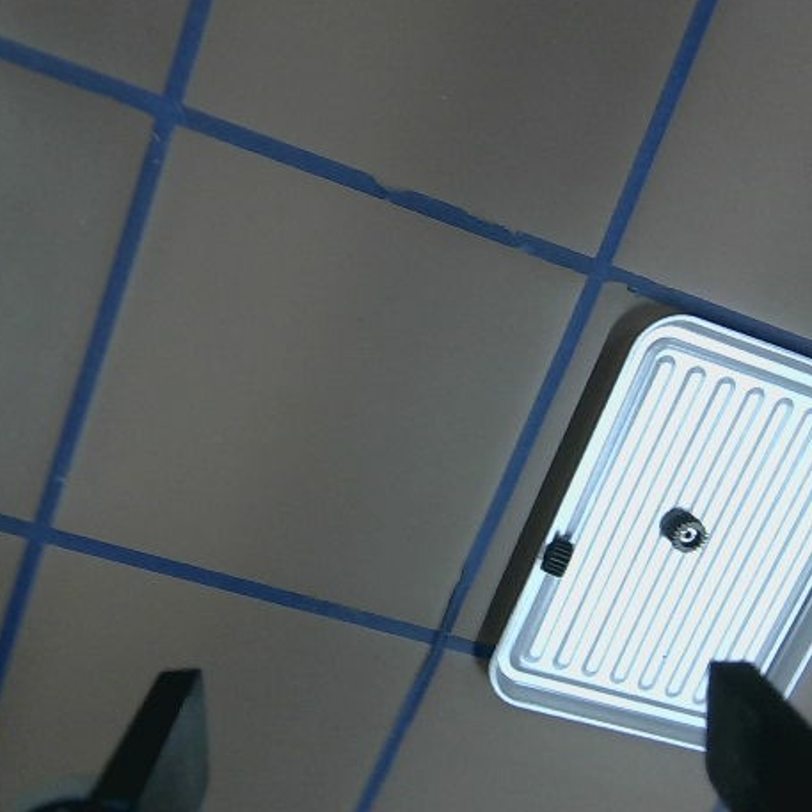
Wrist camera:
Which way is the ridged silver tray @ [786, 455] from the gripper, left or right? Right
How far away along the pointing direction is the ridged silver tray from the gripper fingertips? Around 13.2 inches
